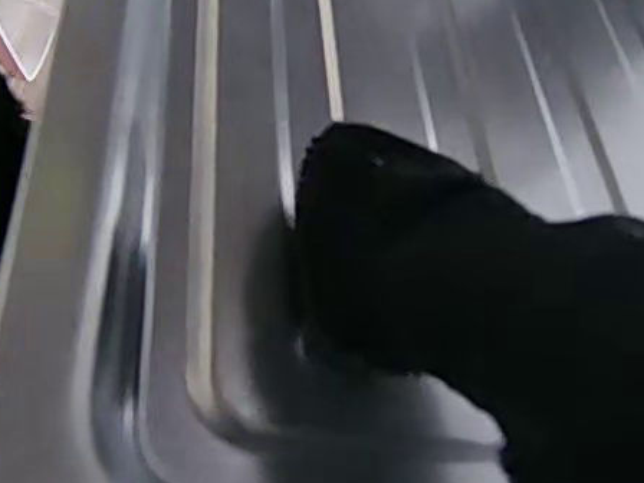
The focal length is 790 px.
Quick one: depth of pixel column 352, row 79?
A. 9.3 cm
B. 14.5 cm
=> B.
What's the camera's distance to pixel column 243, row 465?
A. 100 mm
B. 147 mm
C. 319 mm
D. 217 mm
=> A.
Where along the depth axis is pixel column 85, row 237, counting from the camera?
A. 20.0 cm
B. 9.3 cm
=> B.
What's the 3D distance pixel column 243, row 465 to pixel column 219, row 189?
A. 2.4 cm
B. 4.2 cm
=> B.
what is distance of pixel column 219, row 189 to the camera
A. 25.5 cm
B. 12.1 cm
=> B.
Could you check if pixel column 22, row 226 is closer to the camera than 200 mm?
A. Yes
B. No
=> A.
